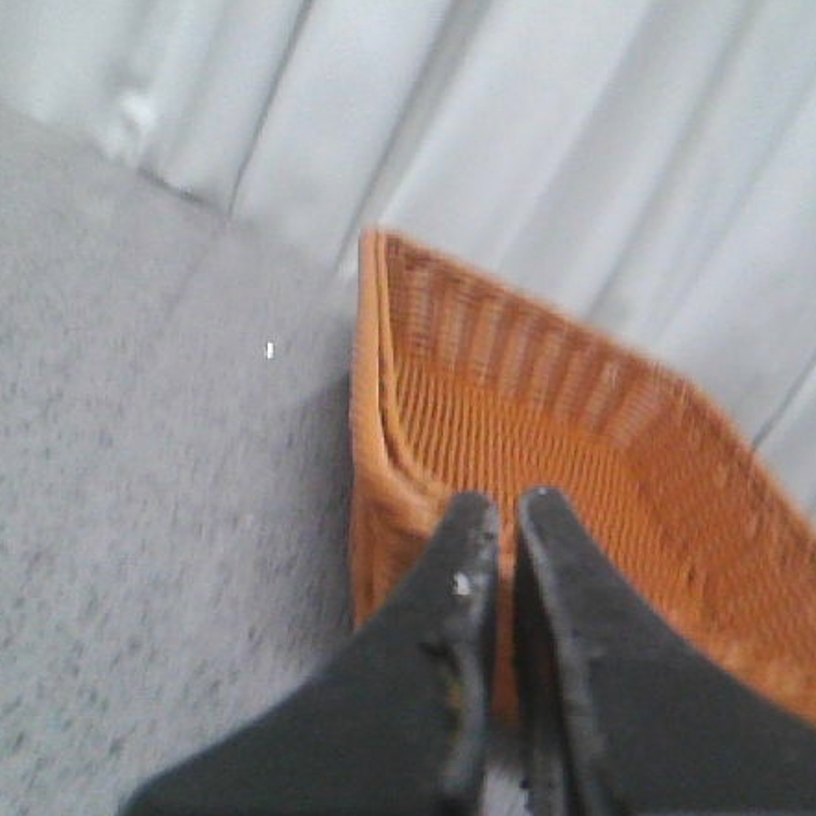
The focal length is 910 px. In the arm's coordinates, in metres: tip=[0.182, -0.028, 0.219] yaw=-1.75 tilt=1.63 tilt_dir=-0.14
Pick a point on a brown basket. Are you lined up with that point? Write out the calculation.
Brown basket: at (652, 488)
Where the gripper would land if lowered straight down: below the picture
Error right in the picture: about 0.164 m
Error up in the picture: about 0.372 m
Picture right, in the arm's axes = (cos(yaw), sin(yaw)) = (cos(-1.75), sin(-1.75)) = (-0.178, -0.984)
Picture up, in the arm's axes = (-sin(yaw), cos(yaw)) = (0.984, -0.178)
Move = error right * picture right + error up * picture up = 0.164 * (-0.178, -0.984) + 0.372 * (0.984, -0.178) = (0.337, -0.228) m
New position = tip + move = (0.182, -0.028) + (0.337, -0.228) = (0.519, -0.256) m
Length of the move = sqrt(0.337^2 + (-0.228)^2) = 0.407 m
Lined up (within 0.02 m)? 0.407 >= 0.02, so no
